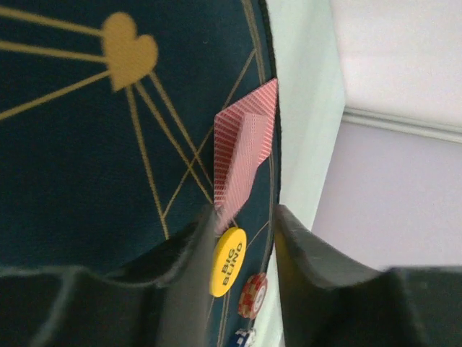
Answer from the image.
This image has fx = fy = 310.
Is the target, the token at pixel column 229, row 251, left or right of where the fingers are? Left.
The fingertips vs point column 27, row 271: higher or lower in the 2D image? Higher.
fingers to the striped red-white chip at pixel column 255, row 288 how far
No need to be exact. 6 in.
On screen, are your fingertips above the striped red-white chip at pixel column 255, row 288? Yes.
